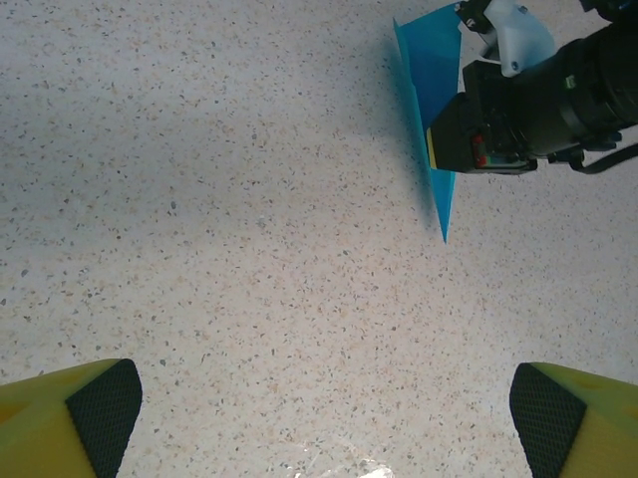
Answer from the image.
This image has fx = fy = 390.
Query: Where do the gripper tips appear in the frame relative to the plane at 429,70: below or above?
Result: below
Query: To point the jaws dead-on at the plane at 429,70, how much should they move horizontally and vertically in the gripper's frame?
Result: 0.094 m to the right and 0.050 m up
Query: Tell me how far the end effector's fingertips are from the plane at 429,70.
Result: 0.337 m
